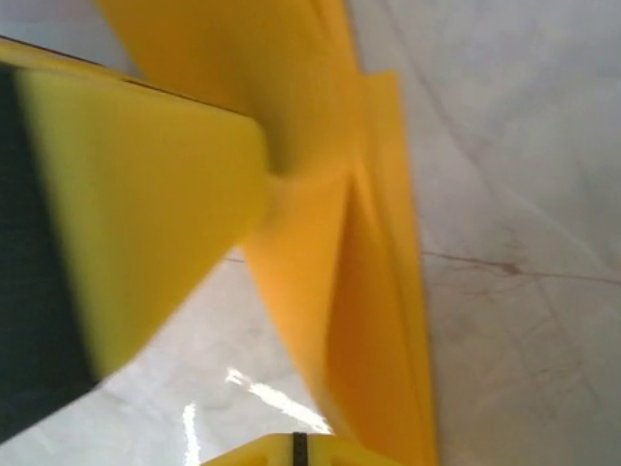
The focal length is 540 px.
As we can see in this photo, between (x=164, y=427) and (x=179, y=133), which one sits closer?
(x=179, y=133)

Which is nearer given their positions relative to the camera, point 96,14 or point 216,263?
point 216,263

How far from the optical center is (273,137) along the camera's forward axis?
9.1 cm

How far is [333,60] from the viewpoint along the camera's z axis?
81 millimetres

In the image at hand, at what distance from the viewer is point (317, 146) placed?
0.087m

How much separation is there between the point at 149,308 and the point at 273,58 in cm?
4.5

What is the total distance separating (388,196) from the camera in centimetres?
8.2

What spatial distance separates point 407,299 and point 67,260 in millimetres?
51

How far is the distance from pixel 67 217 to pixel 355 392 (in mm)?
61

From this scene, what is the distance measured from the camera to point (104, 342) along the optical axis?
0.060 m

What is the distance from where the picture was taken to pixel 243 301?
110 mm

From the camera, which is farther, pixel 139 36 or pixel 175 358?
pixel 175 358

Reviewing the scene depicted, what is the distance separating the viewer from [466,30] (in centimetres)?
6.9

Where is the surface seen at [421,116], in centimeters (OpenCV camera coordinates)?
(1.5, -1.6, 7.6)

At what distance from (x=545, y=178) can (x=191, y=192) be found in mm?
45

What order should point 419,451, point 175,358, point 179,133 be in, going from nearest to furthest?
1. point 179,133
2. point 419,451
3. point 175,358

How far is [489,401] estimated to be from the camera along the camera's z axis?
8.2 centimetres

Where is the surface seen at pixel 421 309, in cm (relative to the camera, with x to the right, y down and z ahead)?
(1.7, 1.2, 8.4)

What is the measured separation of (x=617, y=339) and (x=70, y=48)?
11.9 cm

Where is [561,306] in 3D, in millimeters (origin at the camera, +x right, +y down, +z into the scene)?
(33, 10, 72)

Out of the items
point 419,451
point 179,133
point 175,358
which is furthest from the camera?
point 175,358

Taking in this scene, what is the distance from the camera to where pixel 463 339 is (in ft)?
0.269

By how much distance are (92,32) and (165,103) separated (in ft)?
0.206
